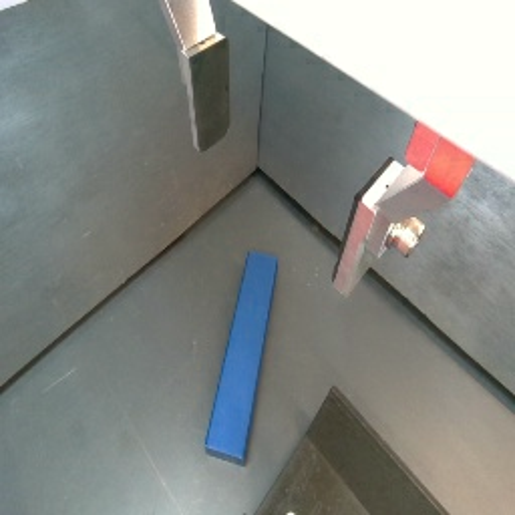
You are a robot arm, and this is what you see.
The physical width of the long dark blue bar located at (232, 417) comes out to 3.0 cm.
